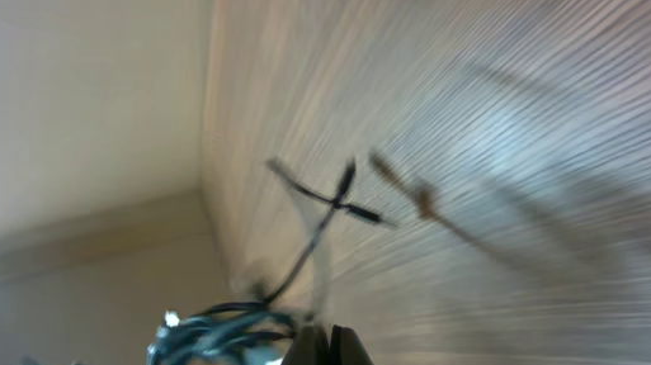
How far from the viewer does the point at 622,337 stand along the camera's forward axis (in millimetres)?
159

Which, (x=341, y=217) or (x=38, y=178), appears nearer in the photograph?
(x=341, y=217)

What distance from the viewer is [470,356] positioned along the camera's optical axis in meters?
0.249

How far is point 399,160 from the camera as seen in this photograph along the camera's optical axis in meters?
0.265

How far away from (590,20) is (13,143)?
2.556ft

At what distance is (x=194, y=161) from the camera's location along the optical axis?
37.18 inches

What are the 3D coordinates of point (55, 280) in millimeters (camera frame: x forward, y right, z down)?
(933, -618, 225)

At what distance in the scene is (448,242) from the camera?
242mm

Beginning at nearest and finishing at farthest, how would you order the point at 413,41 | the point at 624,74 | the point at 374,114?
the point at 624,74, the point at 413,41, the point at 374,114

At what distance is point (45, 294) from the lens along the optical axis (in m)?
0.917

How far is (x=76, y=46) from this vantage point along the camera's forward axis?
534 millimetres

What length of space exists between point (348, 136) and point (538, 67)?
166mm

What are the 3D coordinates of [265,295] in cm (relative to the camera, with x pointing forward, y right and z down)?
(71.2, -10.3, 19.8)

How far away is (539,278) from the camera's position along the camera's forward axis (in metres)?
0.189

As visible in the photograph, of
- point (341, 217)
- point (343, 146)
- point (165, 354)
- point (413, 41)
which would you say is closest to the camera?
point (165, 354)

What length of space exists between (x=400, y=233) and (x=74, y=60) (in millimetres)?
512

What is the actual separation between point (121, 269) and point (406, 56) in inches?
37.74

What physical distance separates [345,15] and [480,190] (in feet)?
0.492

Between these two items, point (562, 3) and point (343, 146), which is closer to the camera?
point (562, 3)

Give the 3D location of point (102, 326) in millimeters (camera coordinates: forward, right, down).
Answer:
(926, -508, 328)

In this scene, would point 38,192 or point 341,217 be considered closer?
point 341,217

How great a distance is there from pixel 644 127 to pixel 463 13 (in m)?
0.092

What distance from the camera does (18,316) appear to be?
891mm
